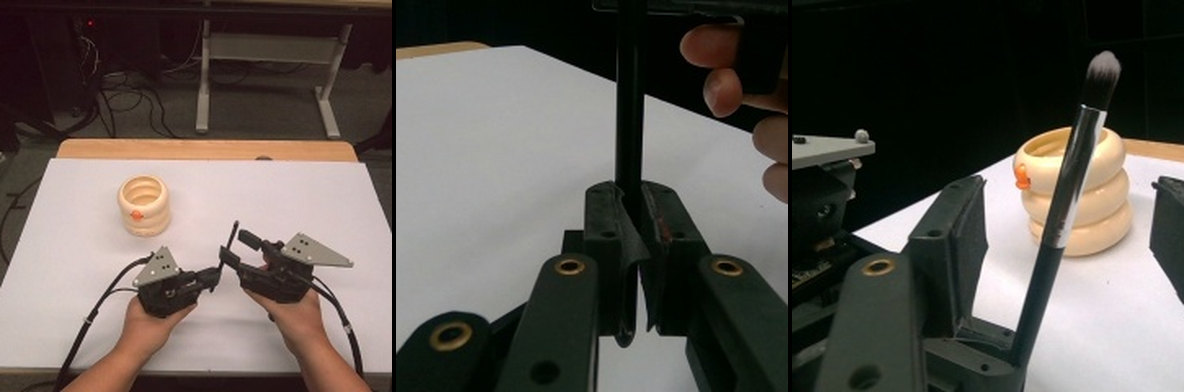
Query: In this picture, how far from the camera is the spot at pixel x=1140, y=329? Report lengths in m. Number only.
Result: 0.228
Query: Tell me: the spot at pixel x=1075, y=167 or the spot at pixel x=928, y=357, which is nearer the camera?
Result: spot at pixel x=1075, y=167
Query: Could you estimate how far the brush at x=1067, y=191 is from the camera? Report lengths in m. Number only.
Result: 0.095
